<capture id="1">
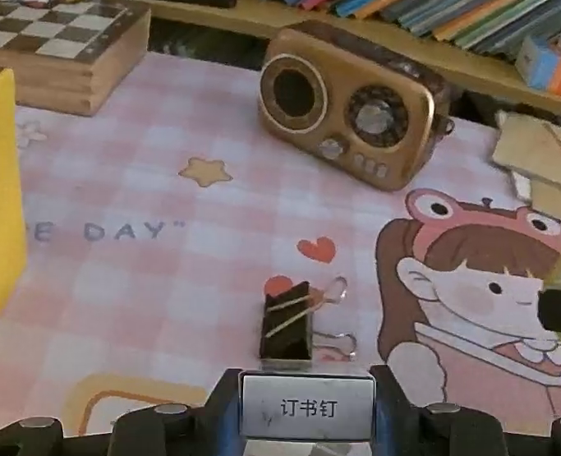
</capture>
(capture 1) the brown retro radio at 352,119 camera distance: 421 millimeters
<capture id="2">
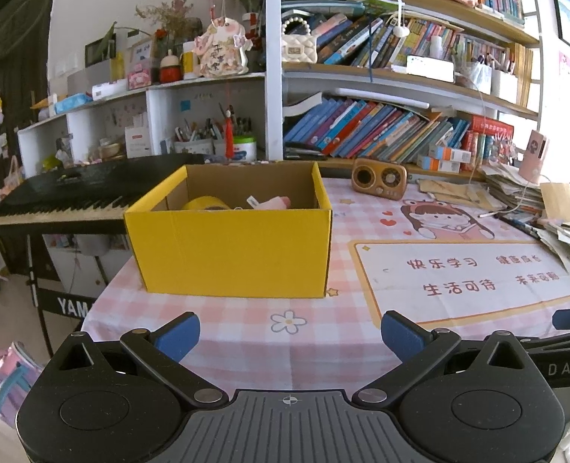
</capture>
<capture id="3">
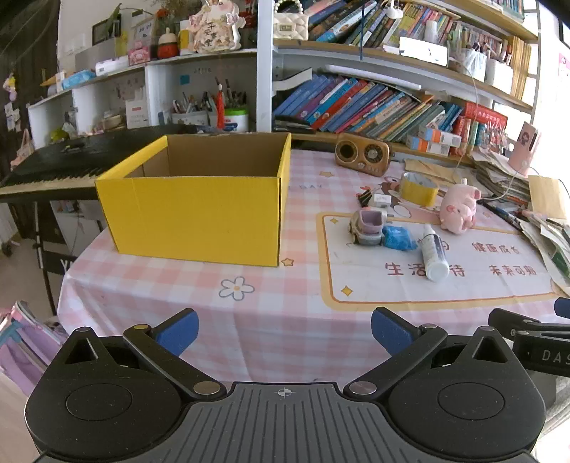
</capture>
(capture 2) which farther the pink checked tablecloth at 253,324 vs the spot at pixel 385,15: the spot at pixel 385,15
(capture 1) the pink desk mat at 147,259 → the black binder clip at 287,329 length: 92 millimeters
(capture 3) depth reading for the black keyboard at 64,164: 625 millimeters
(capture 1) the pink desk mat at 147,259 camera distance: 344 millimeters
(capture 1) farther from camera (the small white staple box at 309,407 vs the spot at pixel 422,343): the spot at pixel 422,343
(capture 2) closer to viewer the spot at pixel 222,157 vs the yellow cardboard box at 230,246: the yellow cardboard box at 230,246
